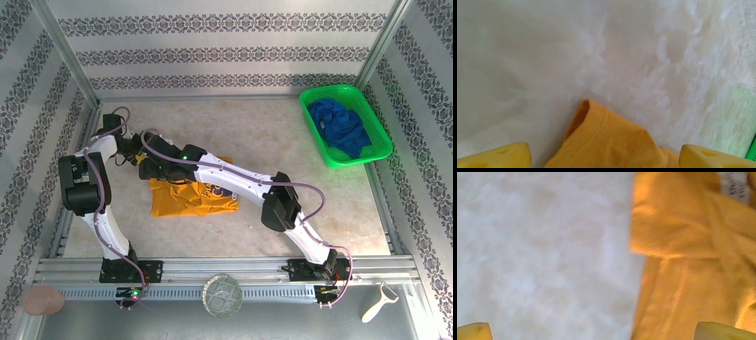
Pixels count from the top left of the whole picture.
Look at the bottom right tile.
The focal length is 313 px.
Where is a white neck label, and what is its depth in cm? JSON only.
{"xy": [734, 180], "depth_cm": 20.0}
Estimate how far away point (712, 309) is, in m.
0.218
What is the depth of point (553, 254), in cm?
29.5
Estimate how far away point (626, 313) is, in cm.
25.6
